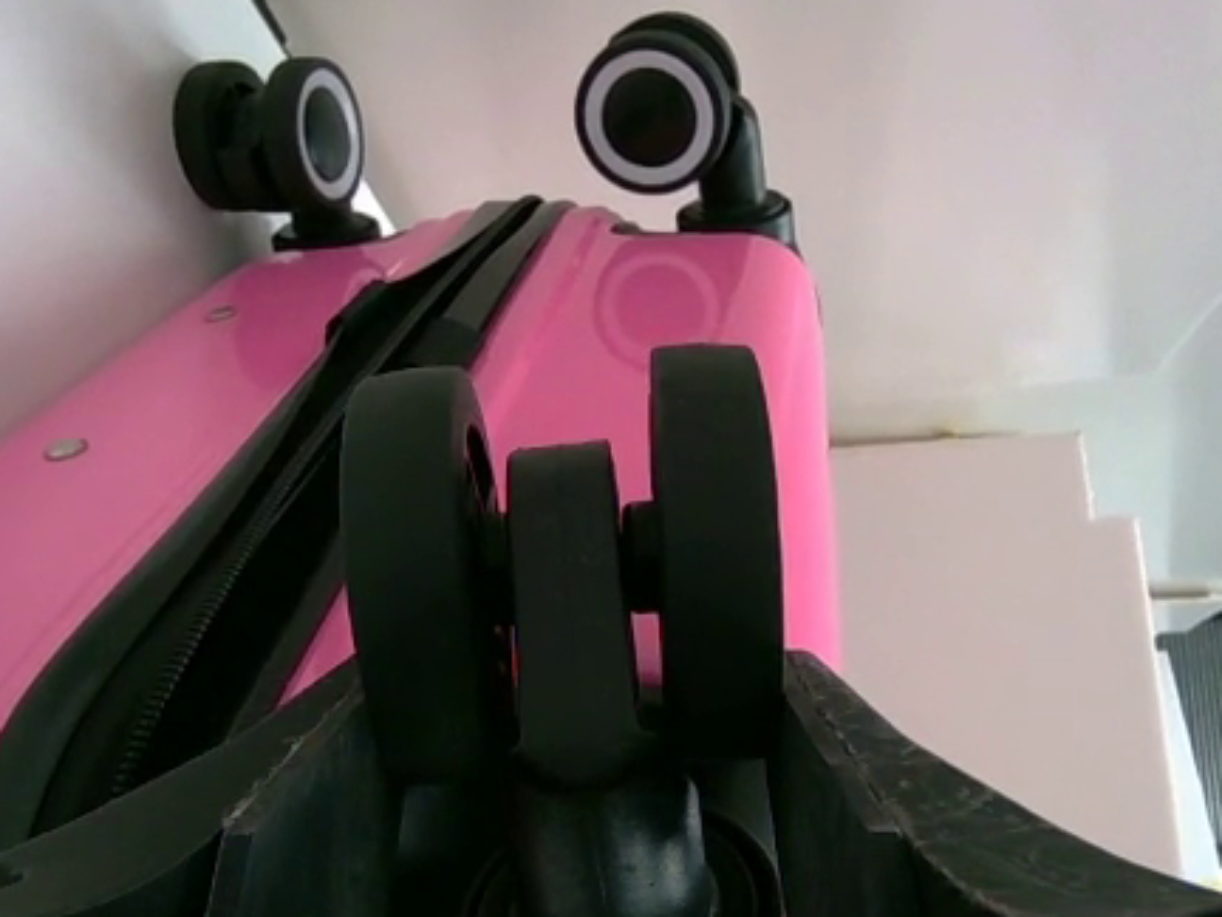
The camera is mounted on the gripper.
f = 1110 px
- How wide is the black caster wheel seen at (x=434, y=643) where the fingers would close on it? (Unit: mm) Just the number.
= 16
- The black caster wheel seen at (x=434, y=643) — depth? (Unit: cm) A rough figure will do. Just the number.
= 12
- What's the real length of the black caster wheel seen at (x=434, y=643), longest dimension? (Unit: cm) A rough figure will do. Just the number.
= 5
